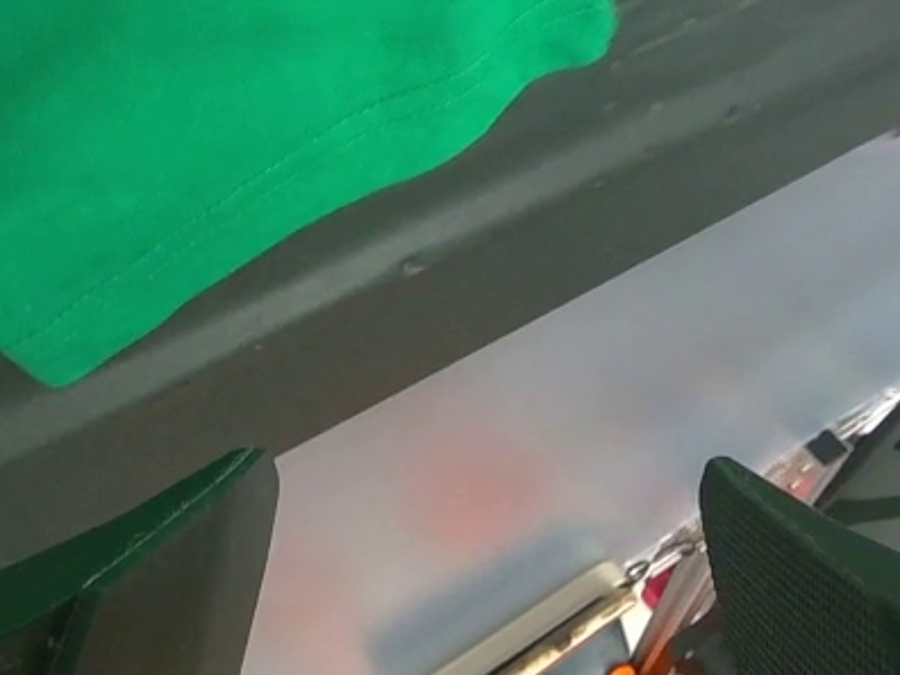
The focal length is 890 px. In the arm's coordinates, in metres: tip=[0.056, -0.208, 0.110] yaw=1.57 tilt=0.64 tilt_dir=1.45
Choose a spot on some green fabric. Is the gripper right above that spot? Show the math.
Green fabric: pixel (103, 46)
Spot straight below the gripper: (228, 163)
Error right in the picture ≈ -0.016 m
Error up in the picture ≈ 0.036 m
Picture right, in the arm's axes = (cos(yaw), sin(yaw)) = (cos(1.57), sin(1.57)) = (0.001, 1.000)
Picture up, in the arm's axes = (-sin(yaw), cos(yaw)) = (-1.000, 0.001)
Move = error right × picture right + error up × picture up = -0.016 × (0.001, 1.000) + 0.036 × (-1.000, 0.001) = (-0.036, -0.016) m
New position = tip + move = (0.056, -0.208) + (-0.036, -0.016) = (0.020, -0.224) m
Length of the move = √((-0.036)² + (-0.016)²) = 0.039 m
Lined up (within 0.02 m)? 0.039 ≥ 0.02, so no
